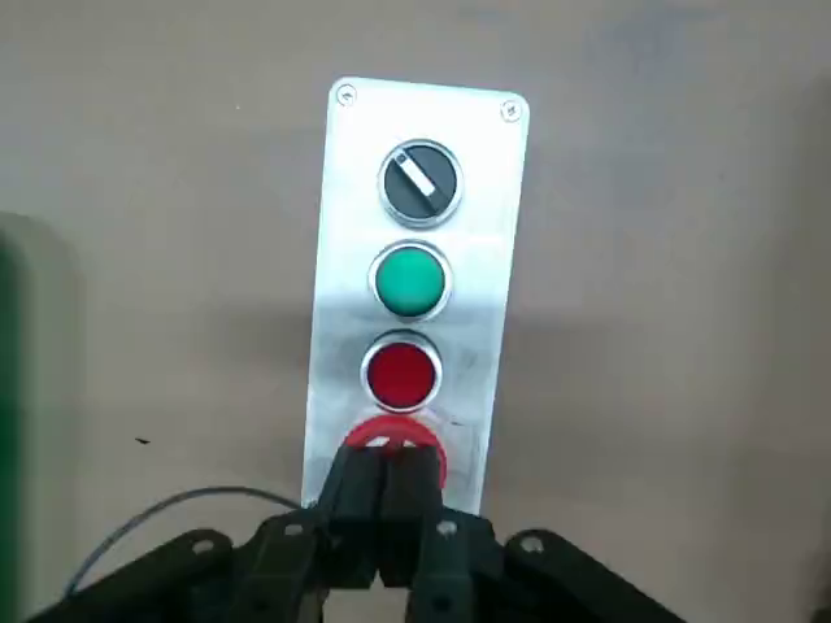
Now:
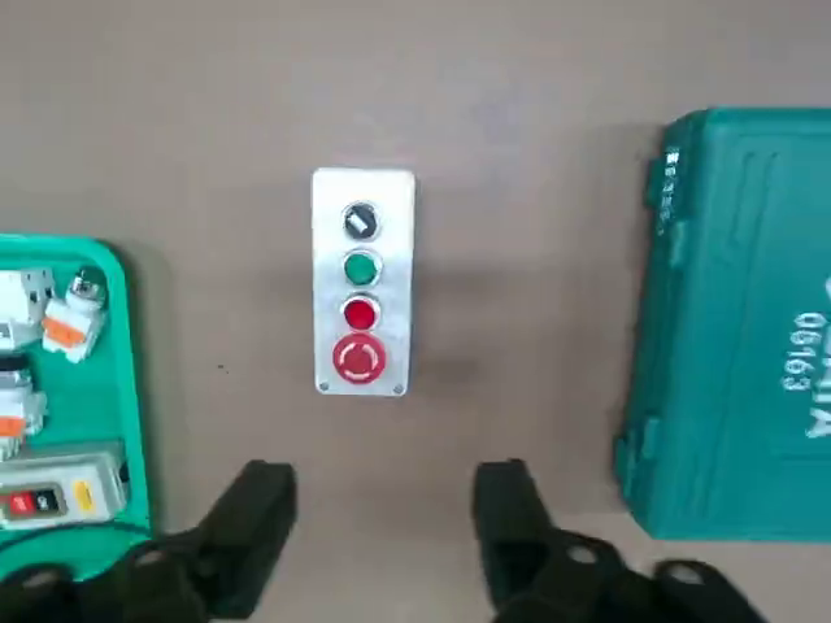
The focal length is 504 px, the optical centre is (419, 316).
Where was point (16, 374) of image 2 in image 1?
out of view
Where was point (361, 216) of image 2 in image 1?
[421, 172]
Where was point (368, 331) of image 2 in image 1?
[412, 412]
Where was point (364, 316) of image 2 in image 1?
[407, 380]
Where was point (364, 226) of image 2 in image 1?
[424, 193]
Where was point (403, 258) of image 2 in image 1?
[494, 269]
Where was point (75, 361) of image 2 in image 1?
out of view
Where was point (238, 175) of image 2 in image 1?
[203, 119]
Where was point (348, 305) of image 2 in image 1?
[378, 356]
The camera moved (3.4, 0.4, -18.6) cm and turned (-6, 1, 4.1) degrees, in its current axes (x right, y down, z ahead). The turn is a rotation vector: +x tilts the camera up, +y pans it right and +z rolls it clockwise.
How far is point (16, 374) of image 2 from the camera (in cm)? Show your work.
Match in image 1: out of view, so can't triangulate
Estimated depth ~ 43.7 cm
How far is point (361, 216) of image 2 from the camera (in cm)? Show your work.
Match in image 1: (421, 172)
Lens distortion: small
Without the rotation = (421, 172) rotated by (6, -1, -4.1) degrees = (399, 113)
Disparity in y = 113 - 216 = -103 px
Pixels from centre = 113 - 316 = -203 px
Depth = (focal length * move down - pixels from centre * move ahead) / disparity = (504 * 0.4 - (-203) * (-18.6)) / (-103) = (201.6 - 3775.8) / (-103) = -3574.2 / (-103) = 34.7 cm
